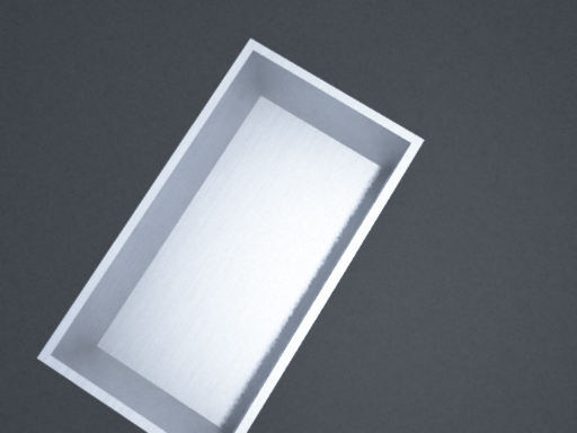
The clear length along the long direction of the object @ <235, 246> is 0.229 m.
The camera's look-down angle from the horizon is 81 deg.
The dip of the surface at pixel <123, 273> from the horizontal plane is 90 deg.
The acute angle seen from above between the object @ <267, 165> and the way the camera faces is 37 deg.
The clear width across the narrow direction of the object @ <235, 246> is 0.119 m.
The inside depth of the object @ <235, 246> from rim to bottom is 0.084 m.
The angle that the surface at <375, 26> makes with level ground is 0 deg.
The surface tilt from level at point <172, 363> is 0 deg.
